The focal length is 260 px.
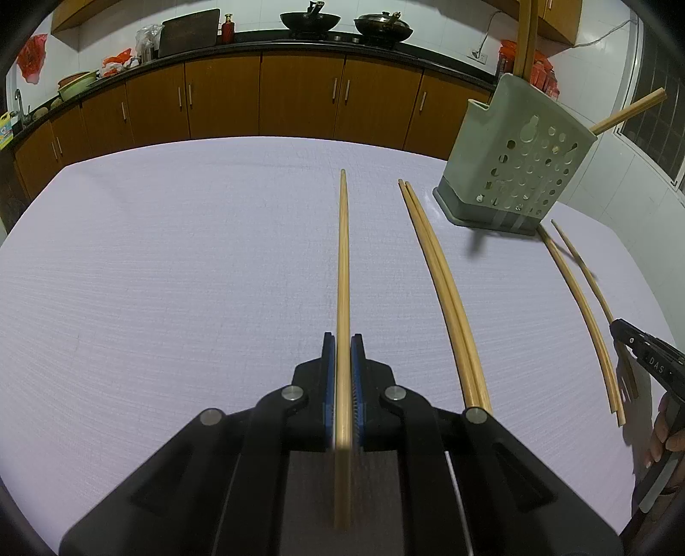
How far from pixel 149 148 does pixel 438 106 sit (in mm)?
1344

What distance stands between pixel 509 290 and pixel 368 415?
6.73 inches

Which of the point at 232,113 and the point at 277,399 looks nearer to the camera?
the point at 277,399

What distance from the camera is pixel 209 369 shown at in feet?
0.372

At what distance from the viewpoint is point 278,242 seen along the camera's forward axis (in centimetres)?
17.5

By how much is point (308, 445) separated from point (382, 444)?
21 mm

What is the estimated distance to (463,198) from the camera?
0.675ft

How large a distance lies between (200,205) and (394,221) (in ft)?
0.532

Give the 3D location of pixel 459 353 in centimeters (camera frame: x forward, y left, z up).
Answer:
(13.5, -6.7, -4.2)

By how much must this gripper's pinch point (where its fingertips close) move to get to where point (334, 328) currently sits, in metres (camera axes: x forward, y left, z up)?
(0.009, 0.004, 0.008)

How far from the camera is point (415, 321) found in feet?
0.491

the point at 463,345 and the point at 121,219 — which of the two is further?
the point at 121,219

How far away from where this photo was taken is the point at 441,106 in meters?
1.088

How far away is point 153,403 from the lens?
0.095 metres

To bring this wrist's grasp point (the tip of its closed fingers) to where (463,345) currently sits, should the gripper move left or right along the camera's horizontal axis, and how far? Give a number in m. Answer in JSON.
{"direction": "right", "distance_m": 0.071}

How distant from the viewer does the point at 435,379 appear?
0.418ft

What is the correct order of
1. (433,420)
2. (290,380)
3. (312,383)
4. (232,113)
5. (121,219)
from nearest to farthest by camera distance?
1. (433,420)
2. (312,383)
3. (290,380)
4. (121,219)
5. (232,113)

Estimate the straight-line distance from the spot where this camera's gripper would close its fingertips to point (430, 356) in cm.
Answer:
5.0

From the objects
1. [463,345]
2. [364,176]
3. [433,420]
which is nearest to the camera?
[433,420]

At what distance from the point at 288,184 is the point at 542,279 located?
0.256m

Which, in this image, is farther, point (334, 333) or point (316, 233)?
point (316, 233)

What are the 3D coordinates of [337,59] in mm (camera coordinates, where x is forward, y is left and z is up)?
(883, 21, 1000)

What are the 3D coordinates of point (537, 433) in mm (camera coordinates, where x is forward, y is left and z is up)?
(107, -120, -95)

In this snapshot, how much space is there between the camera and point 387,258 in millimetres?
180

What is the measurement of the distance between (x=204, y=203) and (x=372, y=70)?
1.208 m

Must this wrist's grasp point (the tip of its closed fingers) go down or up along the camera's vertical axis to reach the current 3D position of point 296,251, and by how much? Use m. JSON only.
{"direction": "up", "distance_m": 0.053}

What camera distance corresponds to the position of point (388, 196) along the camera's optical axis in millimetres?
232
